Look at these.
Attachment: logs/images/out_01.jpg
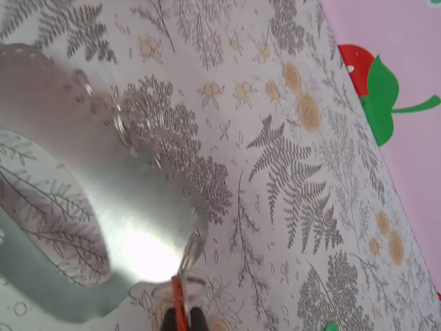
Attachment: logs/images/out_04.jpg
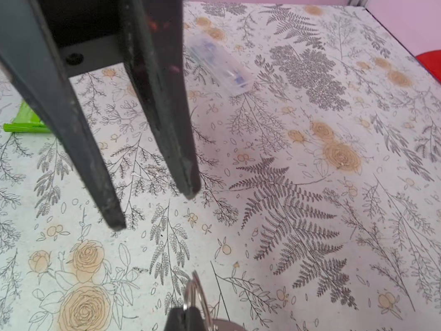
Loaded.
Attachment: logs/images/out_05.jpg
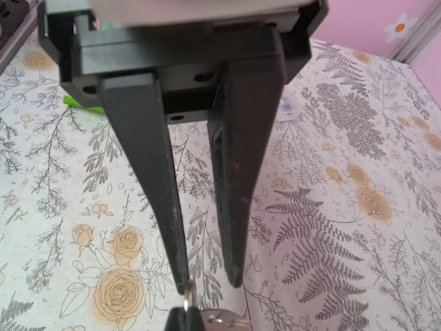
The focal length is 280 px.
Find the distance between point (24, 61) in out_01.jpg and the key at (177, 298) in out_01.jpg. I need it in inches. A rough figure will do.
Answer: 6
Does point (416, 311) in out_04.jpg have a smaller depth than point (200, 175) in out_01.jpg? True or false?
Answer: false
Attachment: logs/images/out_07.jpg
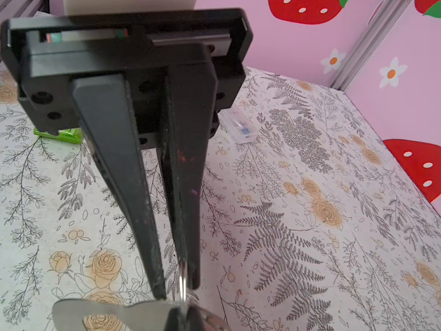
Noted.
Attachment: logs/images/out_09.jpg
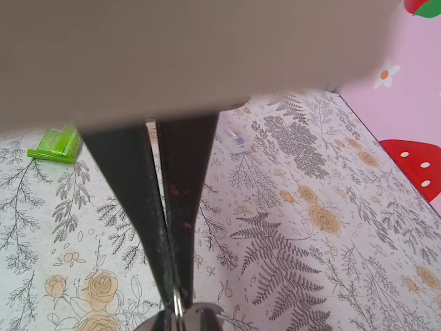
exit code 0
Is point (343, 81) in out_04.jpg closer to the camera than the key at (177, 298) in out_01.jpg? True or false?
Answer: false
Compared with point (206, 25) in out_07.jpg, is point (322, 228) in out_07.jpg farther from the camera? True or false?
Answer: true
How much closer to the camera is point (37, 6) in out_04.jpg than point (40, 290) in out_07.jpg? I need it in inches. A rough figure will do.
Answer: 6
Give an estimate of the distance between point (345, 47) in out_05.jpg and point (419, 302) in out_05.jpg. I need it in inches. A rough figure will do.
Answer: 19
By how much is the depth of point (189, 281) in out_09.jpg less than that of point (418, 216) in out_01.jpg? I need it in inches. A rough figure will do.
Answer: 14
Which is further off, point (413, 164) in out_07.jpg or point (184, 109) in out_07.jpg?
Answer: point (413, 164) in out_07.jpg
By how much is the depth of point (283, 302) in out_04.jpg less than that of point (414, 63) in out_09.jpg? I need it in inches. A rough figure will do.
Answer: 15
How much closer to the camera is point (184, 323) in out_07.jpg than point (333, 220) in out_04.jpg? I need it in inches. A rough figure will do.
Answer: 9
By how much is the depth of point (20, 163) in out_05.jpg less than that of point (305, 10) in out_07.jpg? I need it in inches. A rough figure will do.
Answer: 16
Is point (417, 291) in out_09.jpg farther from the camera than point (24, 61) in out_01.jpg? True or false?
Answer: true
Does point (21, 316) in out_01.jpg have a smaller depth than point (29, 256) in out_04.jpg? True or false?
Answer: true
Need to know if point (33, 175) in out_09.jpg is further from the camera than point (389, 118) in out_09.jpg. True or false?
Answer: false
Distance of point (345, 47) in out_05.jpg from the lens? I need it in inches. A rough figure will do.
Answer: 25
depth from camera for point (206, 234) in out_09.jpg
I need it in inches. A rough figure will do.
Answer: 13
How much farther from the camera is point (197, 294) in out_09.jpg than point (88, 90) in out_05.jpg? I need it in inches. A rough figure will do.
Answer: 7
